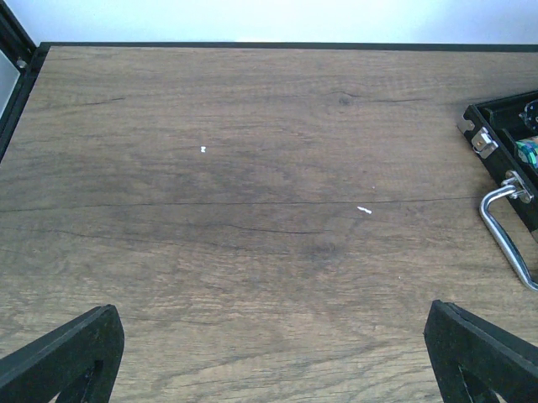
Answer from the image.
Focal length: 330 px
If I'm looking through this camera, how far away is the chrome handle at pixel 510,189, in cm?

Depth: 31.6 centimeters.

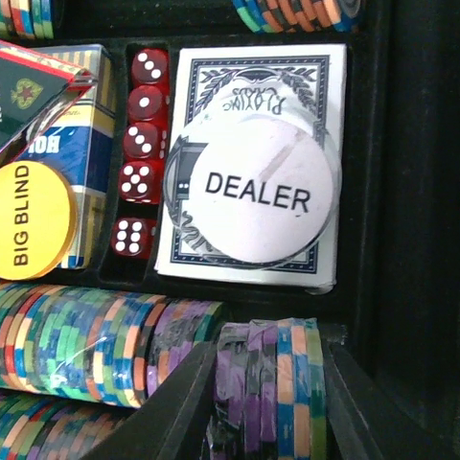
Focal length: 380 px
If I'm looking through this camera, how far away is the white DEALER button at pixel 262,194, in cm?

Depth: 12.1 centimeters.

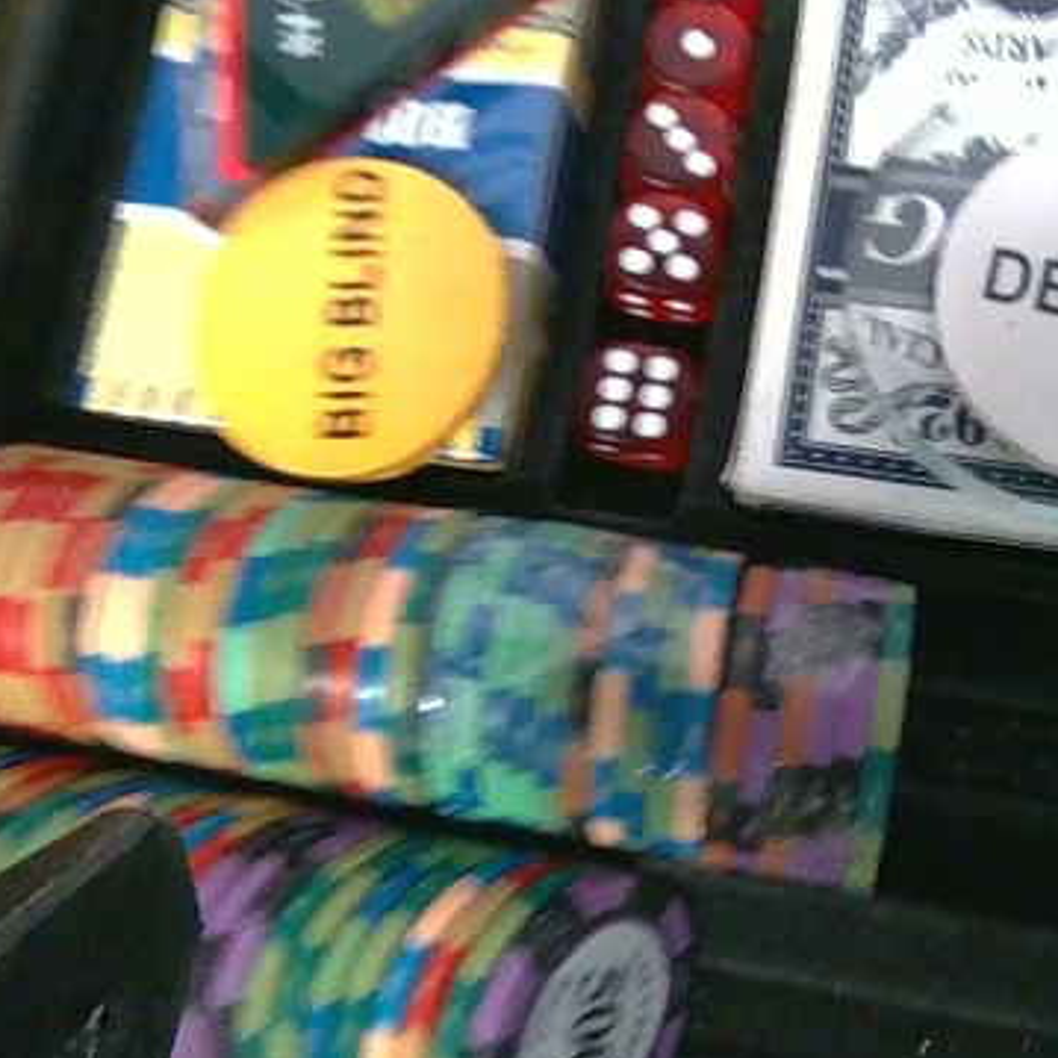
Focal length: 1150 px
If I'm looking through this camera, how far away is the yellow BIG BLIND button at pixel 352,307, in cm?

Depth: 16.3 centimeters.

